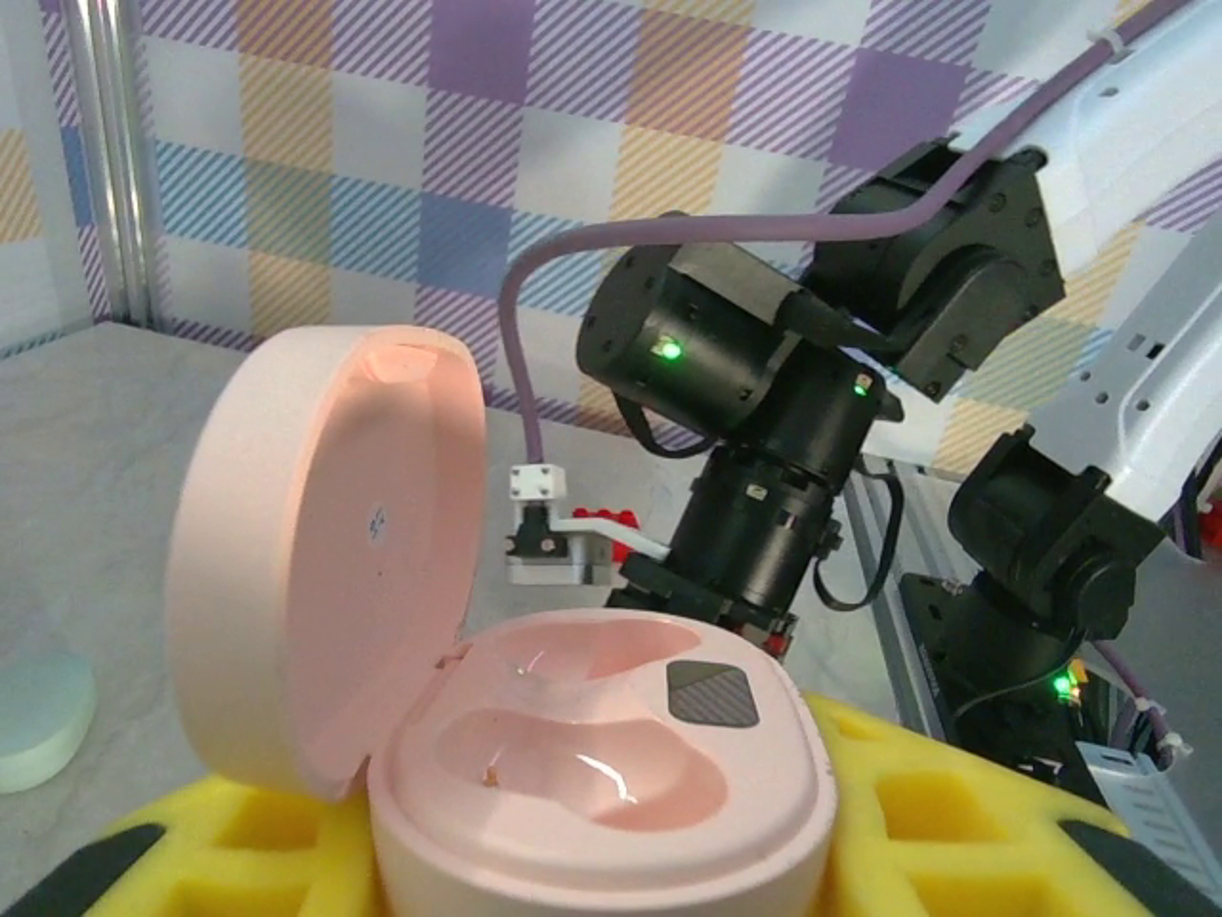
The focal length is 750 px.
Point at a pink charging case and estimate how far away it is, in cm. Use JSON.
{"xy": [587, 759], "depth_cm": 6.4}
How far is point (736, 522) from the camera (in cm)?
29.5
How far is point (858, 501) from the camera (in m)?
0.640
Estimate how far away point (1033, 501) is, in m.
0.376
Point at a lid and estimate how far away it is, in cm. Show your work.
Location: (325, 549)
Endpoints: (280, 787), (364, 329)
Size in the image = √((364 - 280)² + (787 - 329)²) = 466 px
Actual size ≈ 3.6 cm
Distance = focal length × actual size / size in the image = 750 × 3.6 / 466 = 5.8 cm
